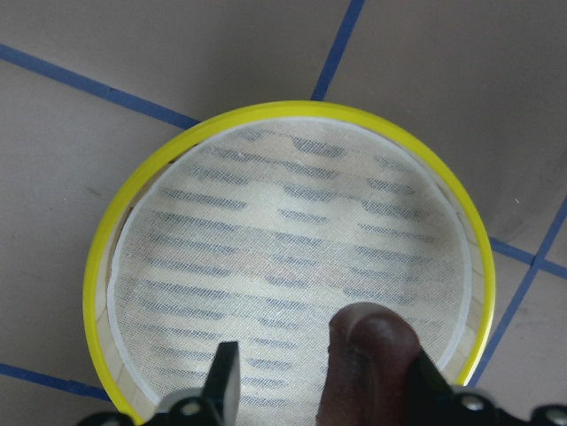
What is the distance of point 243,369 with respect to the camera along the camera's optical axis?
0.26 meters

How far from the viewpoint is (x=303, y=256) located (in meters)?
0.25

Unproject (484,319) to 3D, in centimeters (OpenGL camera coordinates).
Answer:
(11.5, -6.2, -24.0)

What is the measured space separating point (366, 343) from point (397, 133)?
11.5 centimetres

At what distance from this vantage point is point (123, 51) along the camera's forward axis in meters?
0.29

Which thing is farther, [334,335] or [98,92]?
[98,92]

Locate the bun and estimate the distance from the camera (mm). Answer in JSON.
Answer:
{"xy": [368, 355], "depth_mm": 151}

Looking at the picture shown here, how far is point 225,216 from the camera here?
23.5 cm

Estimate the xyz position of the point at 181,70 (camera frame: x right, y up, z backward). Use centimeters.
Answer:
(-7.6, 10.2, -29.5)

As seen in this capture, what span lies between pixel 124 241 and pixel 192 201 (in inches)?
1.70

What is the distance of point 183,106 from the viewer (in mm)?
300

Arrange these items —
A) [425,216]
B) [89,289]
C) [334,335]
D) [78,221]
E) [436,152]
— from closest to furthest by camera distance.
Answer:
[334,335] < [89,289] < [425,216] < [78,221] < [436,152]

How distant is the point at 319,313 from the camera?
0.844 feet

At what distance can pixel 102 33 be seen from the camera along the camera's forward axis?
28.3cm

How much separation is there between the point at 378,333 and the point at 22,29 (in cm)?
30.0

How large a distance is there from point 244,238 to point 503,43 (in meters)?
0.26

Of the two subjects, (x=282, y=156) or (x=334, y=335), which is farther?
(x=282, y=156)

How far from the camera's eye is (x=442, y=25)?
31.1 cm
